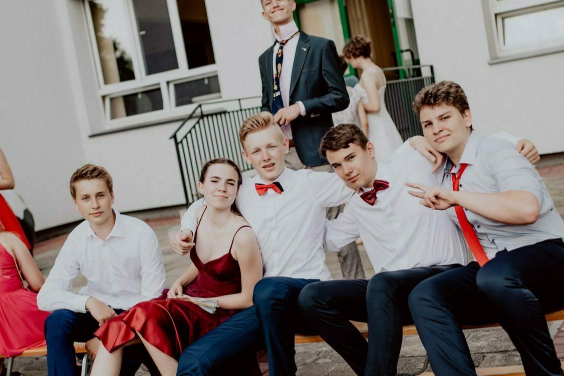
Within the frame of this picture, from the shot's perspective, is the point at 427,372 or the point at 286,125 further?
the point at 286,125

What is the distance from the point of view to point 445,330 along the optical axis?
328 cm

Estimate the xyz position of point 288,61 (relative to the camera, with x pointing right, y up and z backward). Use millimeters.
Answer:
(44, 806, -5409)

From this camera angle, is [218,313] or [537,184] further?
[218,313]

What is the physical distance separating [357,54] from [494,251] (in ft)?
15.6

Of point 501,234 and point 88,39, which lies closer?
point 501,234

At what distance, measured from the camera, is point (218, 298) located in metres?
4.18

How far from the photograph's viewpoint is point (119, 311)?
457 centimetres

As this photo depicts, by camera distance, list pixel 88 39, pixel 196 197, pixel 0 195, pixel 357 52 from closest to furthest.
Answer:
pixel 0 195
pixel 357 52
pixel 196 197
pixel 88 39

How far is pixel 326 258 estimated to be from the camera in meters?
7.88

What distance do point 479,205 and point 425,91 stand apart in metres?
0.63

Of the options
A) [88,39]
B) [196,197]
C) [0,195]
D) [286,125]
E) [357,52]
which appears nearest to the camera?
[286,125]

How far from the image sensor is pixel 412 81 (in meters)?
11.1

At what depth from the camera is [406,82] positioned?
1099 cm

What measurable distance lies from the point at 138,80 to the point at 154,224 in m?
2.52

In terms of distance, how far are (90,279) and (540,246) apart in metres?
2.44

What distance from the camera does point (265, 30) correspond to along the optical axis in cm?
1229

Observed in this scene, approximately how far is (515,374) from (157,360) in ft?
5.53

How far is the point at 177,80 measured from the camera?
13.5 metres

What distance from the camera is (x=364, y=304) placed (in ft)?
12.4

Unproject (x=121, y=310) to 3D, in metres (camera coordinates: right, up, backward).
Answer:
(-0.88, -0.67, -4.57)

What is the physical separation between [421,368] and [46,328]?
1970 millimetres

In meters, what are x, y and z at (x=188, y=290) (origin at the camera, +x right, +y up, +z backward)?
(-0.50, -0.55, -4.51)
